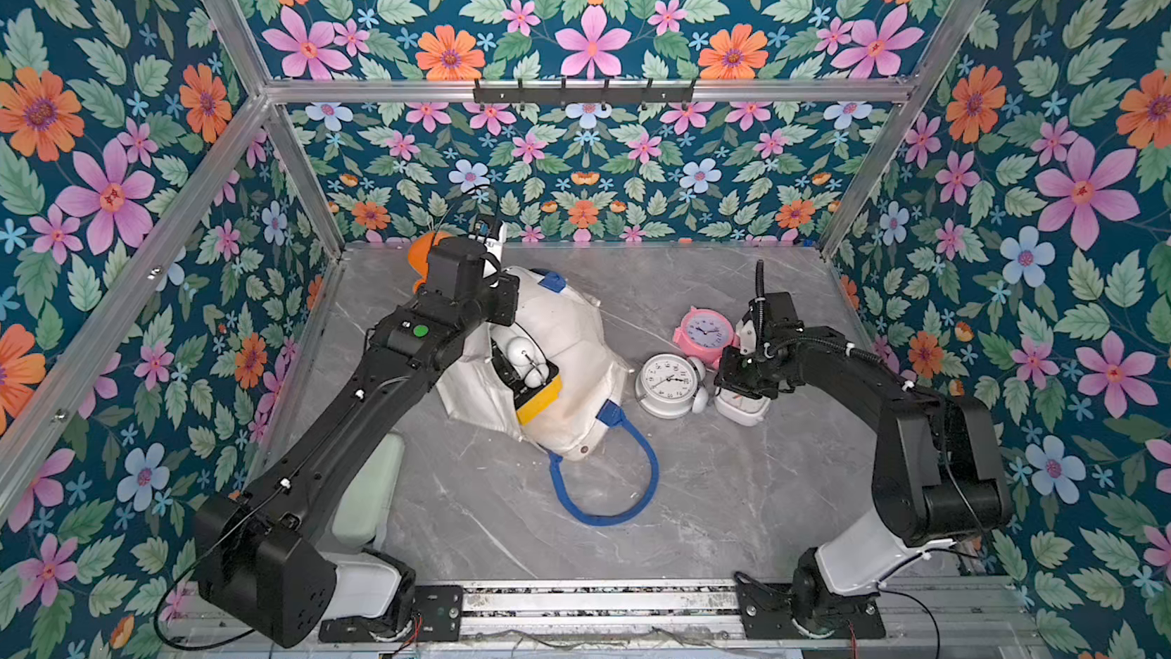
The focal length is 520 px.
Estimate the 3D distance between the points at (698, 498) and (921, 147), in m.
0.763
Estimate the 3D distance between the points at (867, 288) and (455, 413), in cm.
91.9
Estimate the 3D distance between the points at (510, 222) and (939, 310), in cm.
87.7
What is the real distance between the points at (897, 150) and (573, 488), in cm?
90.9
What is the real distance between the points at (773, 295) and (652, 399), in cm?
29.1
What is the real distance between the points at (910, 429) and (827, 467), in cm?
48.5
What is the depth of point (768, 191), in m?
1.154
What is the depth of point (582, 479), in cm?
88.9
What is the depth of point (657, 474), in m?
0.856
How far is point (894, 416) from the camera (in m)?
0.479
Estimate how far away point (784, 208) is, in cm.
118.8
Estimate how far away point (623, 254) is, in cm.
121.5
